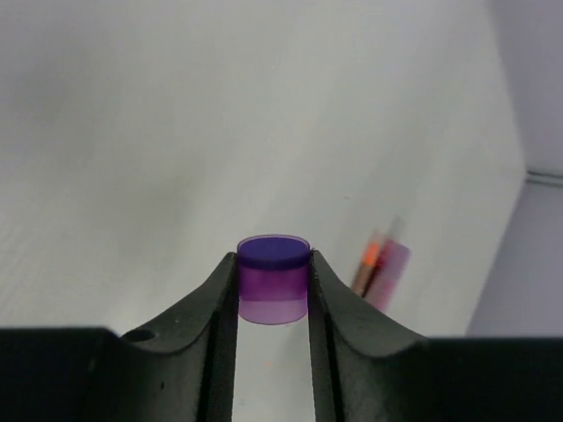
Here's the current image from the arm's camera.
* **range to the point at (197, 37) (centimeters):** 24.7
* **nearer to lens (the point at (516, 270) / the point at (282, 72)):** point at (282, 72)
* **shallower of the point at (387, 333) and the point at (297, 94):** point at (387, 333)
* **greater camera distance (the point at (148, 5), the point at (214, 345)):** point at (148, 5)
